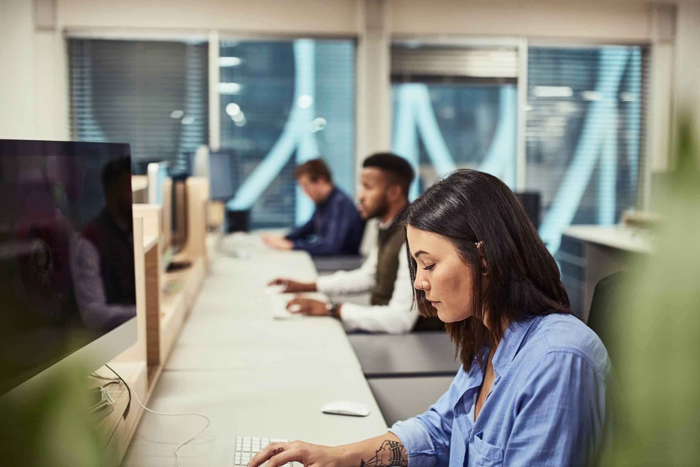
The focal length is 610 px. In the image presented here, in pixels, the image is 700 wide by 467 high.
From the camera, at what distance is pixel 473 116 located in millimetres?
5723

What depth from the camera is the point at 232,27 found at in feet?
16.9

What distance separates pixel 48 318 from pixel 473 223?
66cm

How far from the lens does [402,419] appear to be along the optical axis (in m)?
1.54

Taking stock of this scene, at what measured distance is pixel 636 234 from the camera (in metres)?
3.73

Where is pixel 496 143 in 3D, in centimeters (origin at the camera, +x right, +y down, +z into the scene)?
(137, -84, 575)

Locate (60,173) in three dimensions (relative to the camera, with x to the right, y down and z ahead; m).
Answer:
(-0.46, -0.09, 0.97)

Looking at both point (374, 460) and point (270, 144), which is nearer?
point (374, 460)

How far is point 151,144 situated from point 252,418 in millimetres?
4445

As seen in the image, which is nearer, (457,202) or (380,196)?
(457,202)

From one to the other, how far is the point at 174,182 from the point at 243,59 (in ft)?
9.35

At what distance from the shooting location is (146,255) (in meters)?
1.62

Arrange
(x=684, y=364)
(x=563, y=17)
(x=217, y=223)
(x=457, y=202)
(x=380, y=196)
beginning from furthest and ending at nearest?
(x=563, y=17), (x=217, y=223), (x=380, y=196), (x=457, y=202), (x=684, y=364)

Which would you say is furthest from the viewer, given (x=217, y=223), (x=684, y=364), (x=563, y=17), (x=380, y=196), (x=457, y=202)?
(x=563, y=17)

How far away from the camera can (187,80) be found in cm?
534

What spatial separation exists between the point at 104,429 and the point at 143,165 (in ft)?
7.36

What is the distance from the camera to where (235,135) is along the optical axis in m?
5.47

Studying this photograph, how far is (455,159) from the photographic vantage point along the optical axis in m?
5.75

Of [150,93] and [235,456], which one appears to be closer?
[235,456]

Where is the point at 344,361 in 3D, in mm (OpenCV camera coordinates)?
(-17, 369, 1771)

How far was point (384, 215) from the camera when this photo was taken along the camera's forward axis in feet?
8.53

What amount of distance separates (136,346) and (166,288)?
870 millimetres

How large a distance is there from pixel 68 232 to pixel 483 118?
513 centimetres
